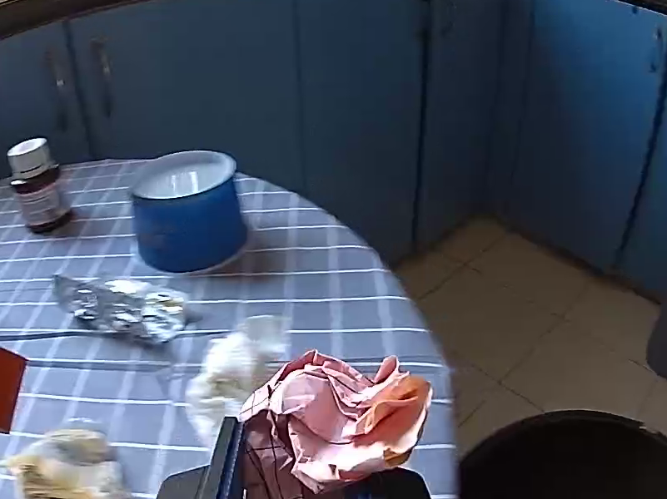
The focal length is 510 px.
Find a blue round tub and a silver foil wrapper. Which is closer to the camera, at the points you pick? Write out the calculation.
Blue round tub: pixel (188, 223), depth ≈ 30.8 cm
Silver foil wrapper: pixel (126, 310), depth ≈ 26.1 cm
Comparison: 26.1 < 30.8
Closer to the camera: silver foil wrapper
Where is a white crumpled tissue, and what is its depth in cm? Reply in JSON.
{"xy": [230, 373], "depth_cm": 22.1}
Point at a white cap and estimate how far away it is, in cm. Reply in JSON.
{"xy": [29, 157], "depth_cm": 34.6}
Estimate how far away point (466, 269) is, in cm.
131.5
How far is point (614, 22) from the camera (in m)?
0.882
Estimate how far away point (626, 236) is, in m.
1.130
